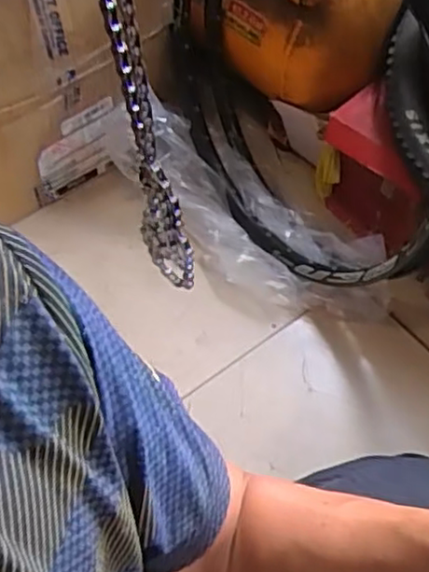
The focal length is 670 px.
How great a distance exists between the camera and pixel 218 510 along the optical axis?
0.380m

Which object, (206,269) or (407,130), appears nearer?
(407,130)

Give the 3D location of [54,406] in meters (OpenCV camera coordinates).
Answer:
(-0.067, 0.050, 0.286)

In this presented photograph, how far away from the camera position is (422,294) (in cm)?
108.7

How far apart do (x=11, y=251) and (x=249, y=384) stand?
773 mm

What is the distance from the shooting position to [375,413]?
3.646ft

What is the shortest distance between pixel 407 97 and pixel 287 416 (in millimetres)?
522

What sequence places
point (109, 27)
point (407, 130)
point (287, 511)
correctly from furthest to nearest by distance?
point (407, 130), point (287, 511), point (109, 27)

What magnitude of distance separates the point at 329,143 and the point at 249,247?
21.8 centimetres

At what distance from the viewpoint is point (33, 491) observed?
0.268 metres

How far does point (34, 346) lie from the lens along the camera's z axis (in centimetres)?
27.8

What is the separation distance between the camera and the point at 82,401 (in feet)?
0.955

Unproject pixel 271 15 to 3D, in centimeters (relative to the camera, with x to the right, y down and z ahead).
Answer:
(9.4, -44.4, 108.7)

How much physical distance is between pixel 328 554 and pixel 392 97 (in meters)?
0.865

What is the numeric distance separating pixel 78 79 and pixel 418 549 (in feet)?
2.919

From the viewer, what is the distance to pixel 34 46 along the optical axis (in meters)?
0.941

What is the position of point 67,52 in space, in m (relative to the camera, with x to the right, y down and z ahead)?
(-0.215, -0.342, 0.979)

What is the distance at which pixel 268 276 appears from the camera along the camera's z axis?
1.094 meters

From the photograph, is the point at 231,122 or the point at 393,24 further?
the point at 231,122

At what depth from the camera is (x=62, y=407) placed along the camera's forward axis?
0.288 meters

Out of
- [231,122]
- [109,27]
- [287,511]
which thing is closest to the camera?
[109,27]

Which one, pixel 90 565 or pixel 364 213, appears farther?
pixel 364 213

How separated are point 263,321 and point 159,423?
0.743 m
